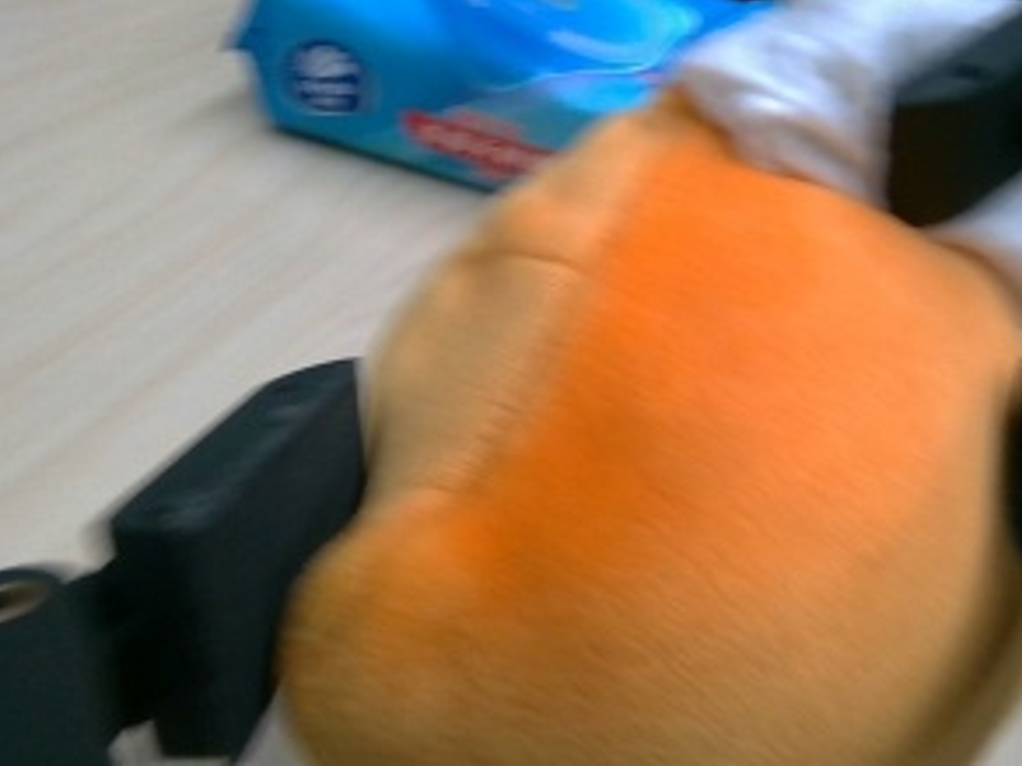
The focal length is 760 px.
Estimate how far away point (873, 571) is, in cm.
8.3
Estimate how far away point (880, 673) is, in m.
0.083
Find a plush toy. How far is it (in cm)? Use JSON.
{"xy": [673, 564], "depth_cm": 7.6}
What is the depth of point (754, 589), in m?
0.078
